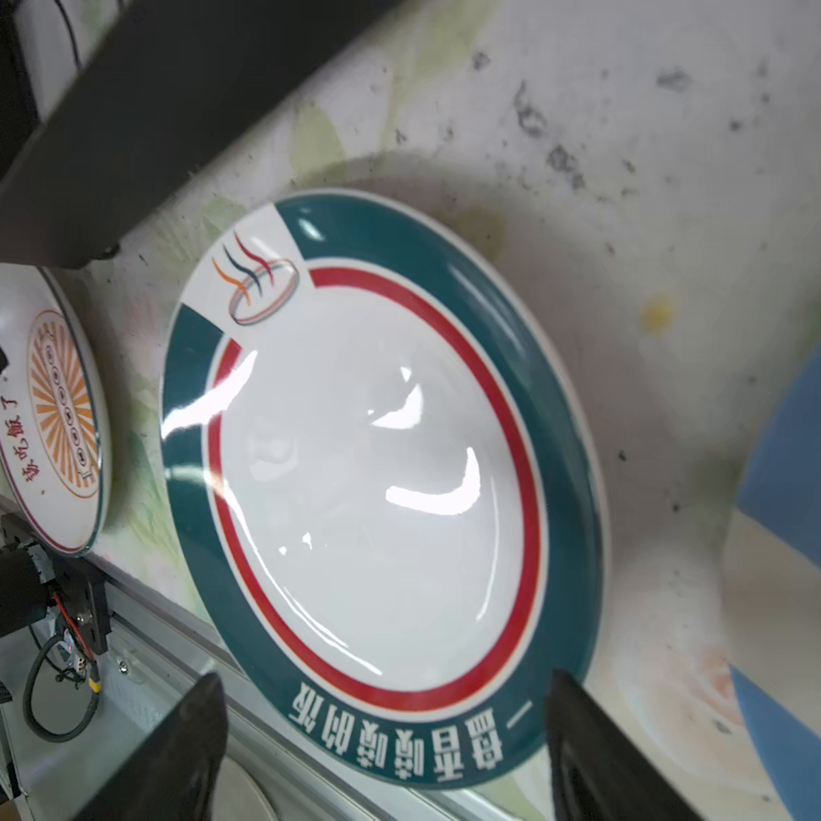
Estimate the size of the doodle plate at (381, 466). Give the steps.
Real span ≈ 18.4 cm
Edge pixels: (273, 203), (495, 777)
Span in pixels = √((495 - 273)² + (777 - 203)²) = 615 px
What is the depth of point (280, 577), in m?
0.207
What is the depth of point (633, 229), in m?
0.115
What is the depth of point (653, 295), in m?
0.115
